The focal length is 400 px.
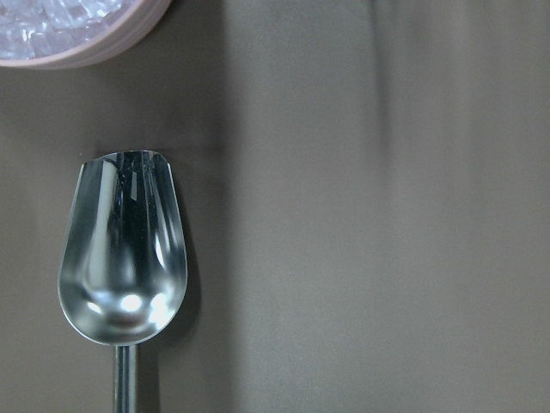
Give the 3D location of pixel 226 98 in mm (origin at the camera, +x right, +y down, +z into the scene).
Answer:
(-40, -86, 322)

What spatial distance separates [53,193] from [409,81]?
30.5 centimetres

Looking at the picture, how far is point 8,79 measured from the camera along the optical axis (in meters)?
0.326

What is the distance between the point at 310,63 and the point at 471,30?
0.420 ft

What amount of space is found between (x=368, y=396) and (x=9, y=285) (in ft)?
1.050

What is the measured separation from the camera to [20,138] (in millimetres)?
329

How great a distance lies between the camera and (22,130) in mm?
329

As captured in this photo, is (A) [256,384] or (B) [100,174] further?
(A) [256,384]

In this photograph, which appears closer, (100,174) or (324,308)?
(100,174)

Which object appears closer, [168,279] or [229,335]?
[168,279]

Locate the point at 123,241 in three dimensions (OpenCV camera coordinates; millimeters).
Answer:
(-118, 28, 308)

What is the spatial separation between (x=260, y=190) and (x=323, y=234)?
63 mm

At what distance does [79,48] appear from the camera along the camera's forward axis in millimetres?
232

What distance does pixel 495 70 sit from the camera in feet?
1.026

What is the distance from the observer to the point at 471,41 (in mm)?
312

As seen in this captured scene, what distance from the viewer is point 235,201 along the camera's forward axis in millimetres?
328

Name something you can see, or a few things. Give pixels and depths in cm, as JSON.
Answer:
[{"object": "scoop", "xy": [120, 257], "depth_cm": 30.6}]

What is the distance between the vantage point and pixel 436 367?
1.089 ft
